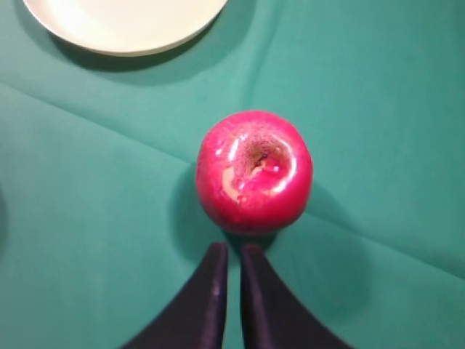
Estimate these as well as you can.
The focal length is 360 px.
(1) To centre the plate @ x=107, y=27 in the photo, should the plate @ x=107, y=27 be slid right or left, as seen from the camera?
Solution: right
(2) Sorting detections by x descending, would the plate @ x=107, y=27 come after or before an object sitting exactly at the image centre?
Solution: after
